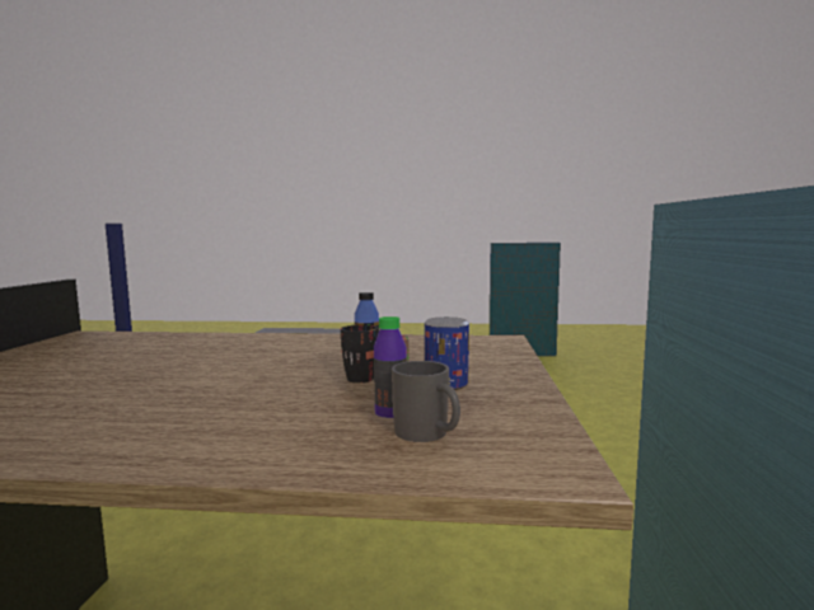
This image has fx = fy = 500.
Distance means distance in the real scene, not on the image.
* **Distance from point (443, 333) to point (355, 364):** 6 inches
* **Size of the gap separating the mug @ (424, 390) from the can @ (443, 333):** 5 inches
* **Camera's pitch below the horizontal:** 9°
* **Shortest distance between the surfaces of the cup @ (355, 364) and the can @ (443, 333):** 3 inches
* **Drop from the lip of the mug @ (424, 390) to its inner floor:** 3 inches
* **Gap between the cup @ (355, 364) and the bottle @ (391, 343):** 5 inches
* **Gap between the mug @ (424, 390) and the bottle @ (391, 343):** 1 inch
